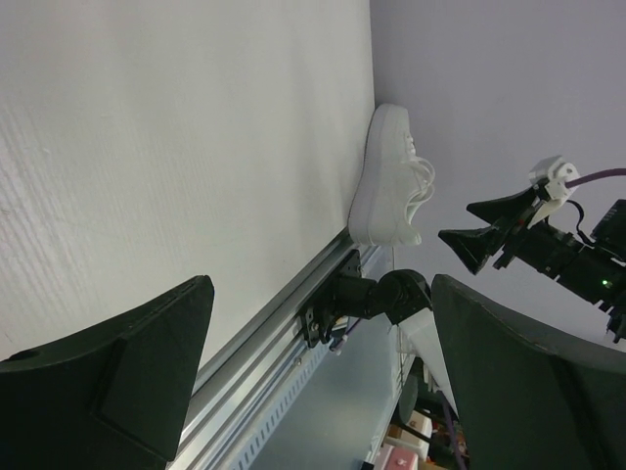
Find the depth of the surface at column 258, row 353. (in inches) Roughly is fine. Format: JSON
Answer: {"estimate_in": 18}
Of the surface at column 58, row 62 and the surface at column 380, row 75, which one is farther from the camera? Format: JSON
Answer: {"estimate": "surface at column 380, row 75"}
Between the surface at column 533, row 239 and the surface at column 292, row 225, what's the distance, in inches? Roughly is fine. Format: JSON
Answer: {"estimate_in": 12}
